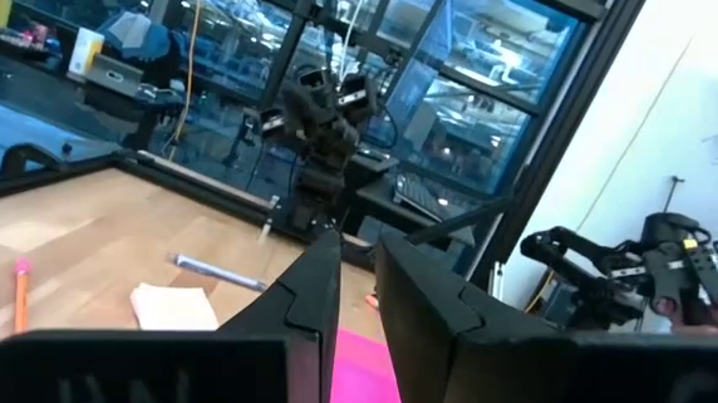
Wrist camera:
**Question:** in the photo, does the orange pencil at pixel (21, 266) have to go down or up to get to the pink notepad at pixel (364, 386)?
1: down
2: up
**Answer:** 1: down

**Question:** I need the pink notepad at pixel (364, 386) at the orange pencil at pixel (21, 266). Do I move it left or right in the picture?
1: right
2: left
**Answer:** 2: left

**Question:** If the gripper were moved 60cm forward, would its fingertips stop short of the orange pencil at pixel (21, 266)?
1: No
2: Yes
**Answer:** 1: No

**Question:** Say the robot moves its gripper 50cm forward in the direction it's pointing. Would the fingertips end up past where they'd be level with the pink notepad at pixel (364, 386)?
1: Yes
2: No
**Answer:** 1: Yes

